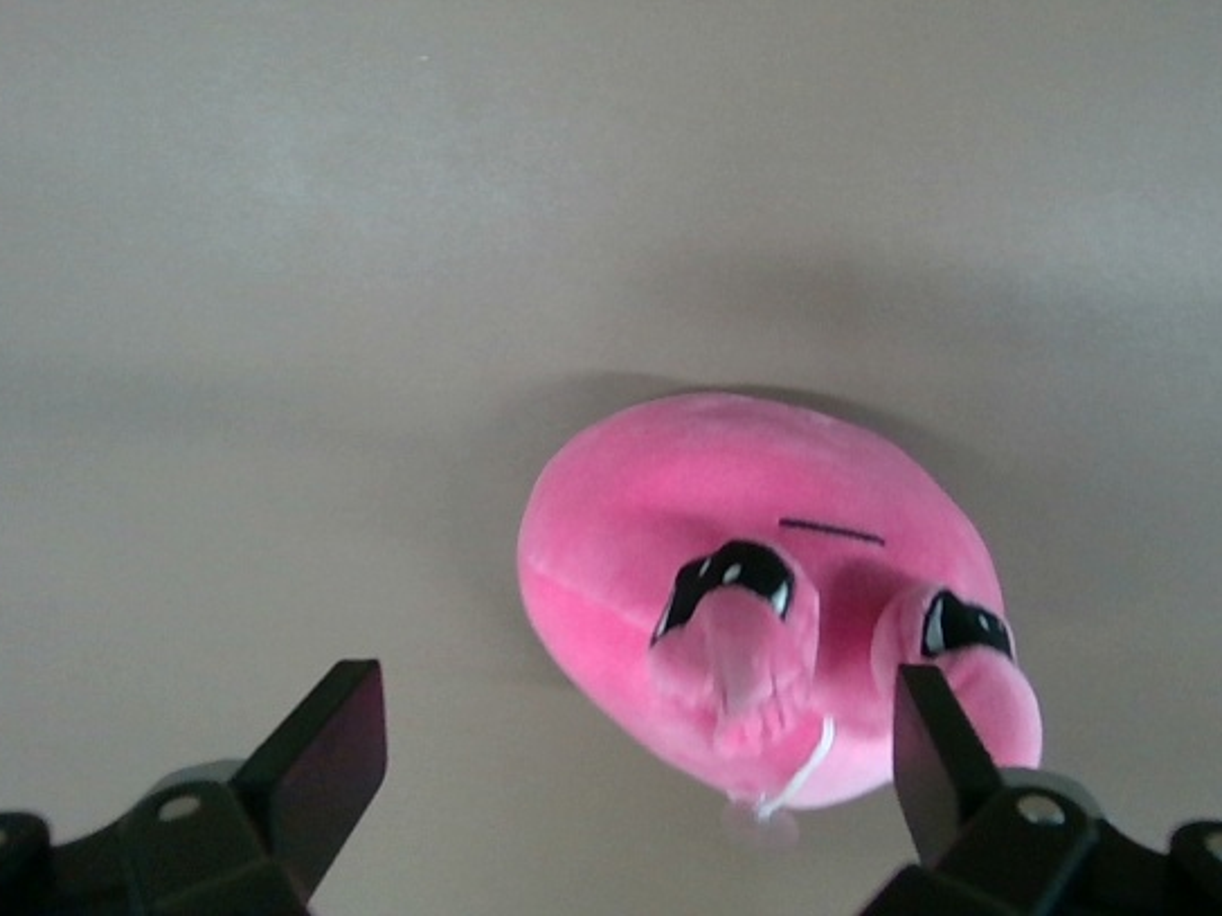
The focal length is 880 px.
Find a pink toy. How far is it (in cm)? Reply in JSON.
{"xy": [739, 561], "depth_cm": 24.4}
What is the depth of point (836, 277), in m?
0.39
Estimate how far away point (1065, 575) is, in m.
0.42
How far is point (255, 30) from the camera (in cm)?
36.1
